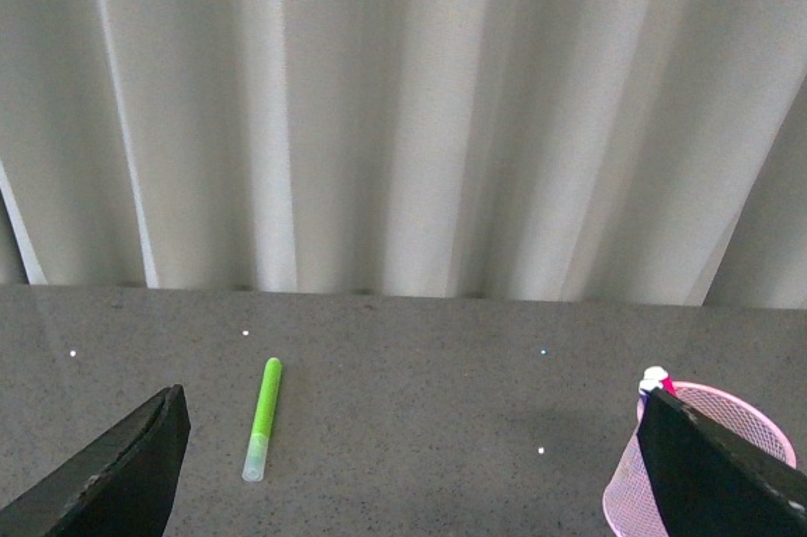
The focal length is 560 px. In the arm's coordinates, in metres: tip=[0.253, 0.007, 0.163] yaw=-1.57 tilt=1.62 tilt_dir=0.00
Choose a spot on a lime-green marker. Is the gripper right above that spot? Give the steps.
Lime-green marker: at (263, 418)
Going straight down, the gripper lands: below the picture
Gap right in the picture ≈ -0.080 m
Gap up in the picture ≈ 0.292 m
Picture right, in the arm's axes = (cos(yaw), sin(yaw)) = (cos(-1.57), sin(-1.57)) = (0.001, -1.000)
Picture up, in the arm's axes = (-sin(yaw), cos(yaw)) = (1.000, 0.001)
Move = gap right × picture right + gap up × picture up = -0.080 × (0.001, -1.000) + 0.292 × (1.000, 0.001) = (0.292, 0.080) m
New position = tip + move = (0.253, 0.007) + (0.292, 0.080) = (0.545, 0.087) m
Distance to move = √(0.292² + 0.080²) = 0.303 m
Lined up (within 0.02 m)? 0.303 ≥ 0.02, so no
